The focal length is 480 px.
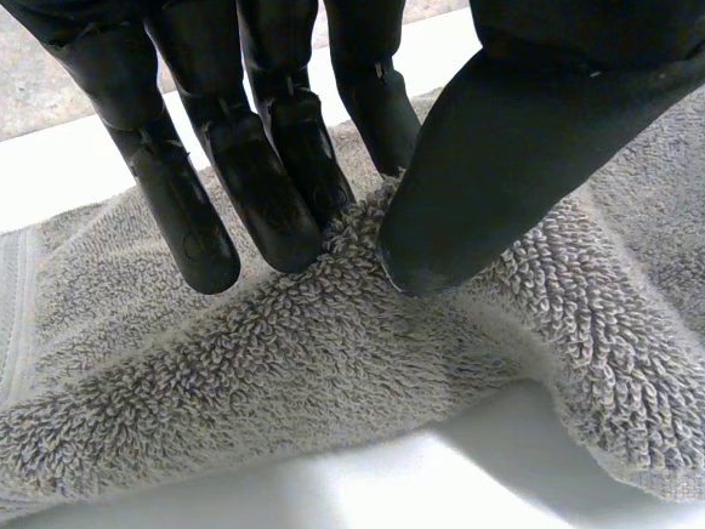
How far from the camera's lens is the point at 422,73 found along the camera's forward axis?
0.571 metres

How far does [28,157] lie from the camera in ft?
1.693

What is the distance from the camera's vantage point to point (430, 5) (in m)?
0.854

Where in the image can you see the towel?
[323,359]

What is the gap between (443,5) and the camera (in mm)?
870

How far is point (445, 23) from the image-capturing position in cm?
81.0

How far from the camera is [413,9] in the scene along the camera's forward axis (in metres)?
0.834
